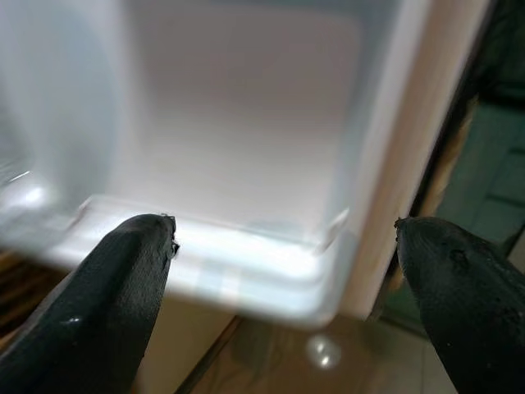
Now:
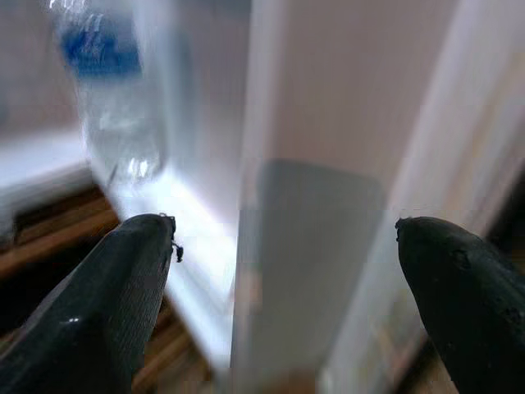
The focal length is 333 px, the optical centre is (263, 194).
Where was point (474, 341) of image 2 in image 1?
on the gripper
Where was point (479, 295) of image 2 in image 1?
on the gripper
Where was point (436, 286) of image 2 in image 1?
on the gripper
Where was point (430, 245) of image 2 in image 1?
on the gripper
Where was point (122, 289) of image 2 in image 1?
on the gripper
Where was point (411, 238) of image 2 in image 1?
on the gripper
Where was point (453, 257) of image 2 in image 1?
on the gripper
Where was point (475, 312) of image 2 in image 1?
on the gripper
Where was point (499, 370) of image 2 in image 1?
on the gripper
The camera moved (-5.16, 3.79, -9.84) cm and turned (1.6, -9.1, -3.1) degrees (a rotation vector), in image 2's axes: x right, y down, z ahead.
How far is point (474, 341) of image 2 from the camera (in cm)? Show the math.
In image 1: it moves with the camera, so can't triangulate
Estimated depth ≈ 6.7 cm
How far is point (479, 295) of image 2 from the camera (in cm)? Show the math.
In image 1: it moves with the camera, so can't triangulate
Estimated depth ≈ 6.5 cm
